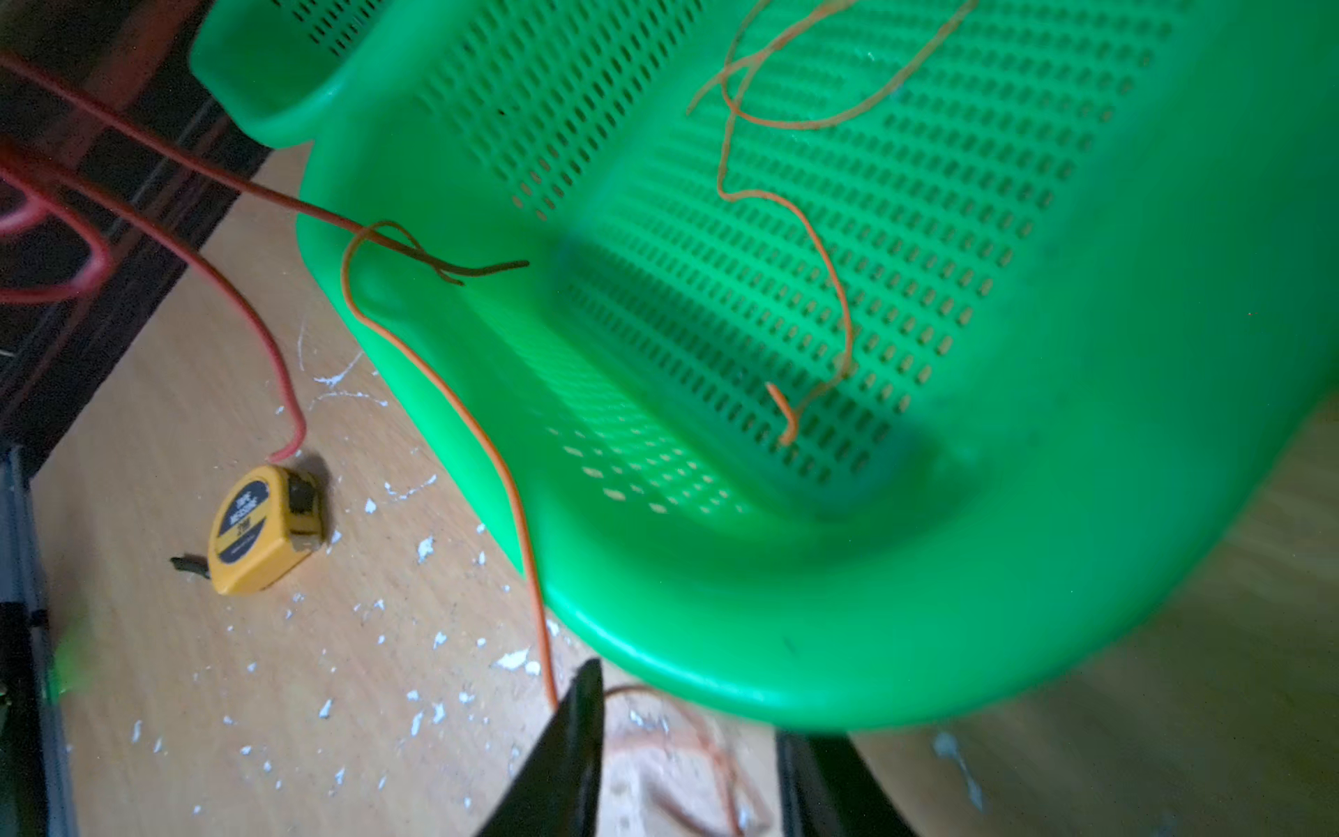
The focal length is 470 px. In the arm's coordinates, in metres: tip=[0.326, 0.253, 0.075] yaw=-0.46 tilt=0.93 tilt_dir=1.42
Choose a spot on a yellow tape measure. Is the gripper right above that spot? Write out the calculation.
Yellow tape measure: pixel (267, 521)
Where the gripper would land: (755, 660)
Error right in the picture ≈ -0.249 m
Error up in the picture ≈ 0.057 m
Picture right, in the arm's axes = (cos(yaw), sin(yaw)) = (cos(-0.46), sin(-0.46)) = (0.896, -0.444)
Picture up, in the arm's axes = (-sin(yaw), cos(yaw)) = (0.444, 0.896)
Move = error right × picture right + error up × picture up = -0.249 × (0.896, -0.444) + 0.057 × (0.444, 0.896) = (-0.198, 0.162) m
New position = tip + move = (0.326, 0.253) + (-0.198, 0.162) = (0.128, 0.415) m
Length of the move = √((-0.198)² + 0.162²) = 0.256 m
Lined up (within 0.02 m)? 0.256 ≥ 0.02, so no
